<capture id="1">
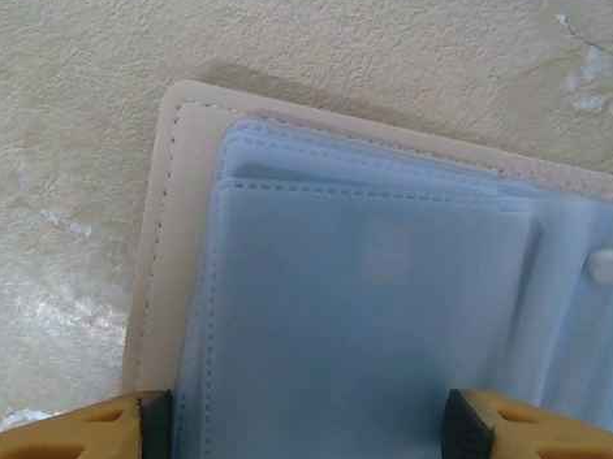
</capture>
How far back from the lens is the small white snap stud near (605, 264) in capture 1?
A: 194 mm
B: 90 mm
B
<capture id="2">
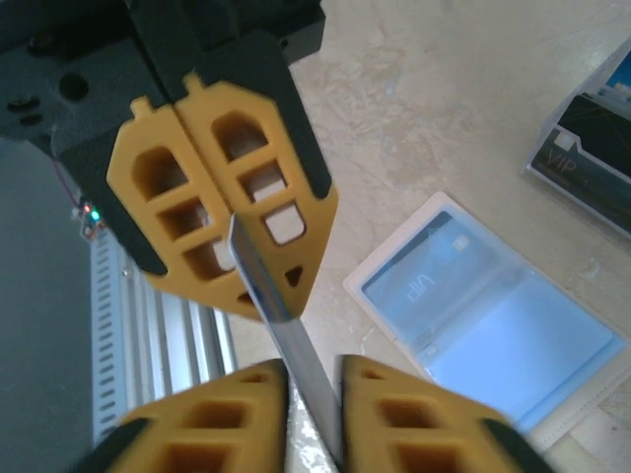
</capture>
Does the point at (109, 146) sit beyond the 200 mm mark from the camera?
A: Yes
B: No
B
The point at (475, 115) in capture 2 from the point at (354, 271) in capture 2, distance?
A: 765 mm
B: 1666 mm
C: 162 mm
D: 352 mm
C
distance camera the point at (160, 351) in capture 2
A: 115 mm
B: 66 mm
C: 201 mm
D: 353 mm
D
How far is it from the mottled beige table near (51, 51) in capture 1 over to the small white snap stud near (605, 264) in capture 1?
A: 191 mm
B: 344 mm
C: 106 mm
C
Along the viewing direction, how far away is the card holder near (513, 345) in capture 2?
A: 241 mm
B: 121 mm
A
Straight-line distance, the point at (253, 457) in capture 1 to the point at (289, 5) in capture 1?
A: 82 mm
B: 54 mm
A
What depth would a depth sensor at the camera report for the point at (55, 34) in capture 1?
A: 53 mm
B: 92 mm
B
